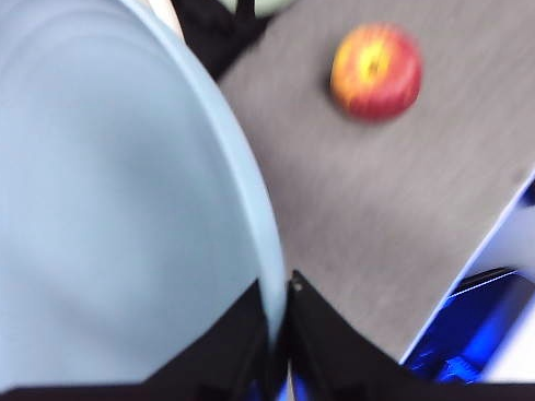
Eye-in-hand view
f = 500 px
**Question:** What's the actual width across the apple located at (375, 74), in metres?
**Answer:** 0.071 metres.

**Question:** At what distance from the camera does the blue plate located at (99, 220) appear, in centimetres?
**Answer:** 18.9 centimetres.

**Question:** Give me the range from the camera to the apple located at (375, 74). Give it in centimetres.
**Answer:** 39.9 centimetres.

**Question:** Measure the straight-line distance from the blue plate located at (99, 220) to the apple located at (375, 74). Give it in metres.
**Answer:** 0.275 metres.

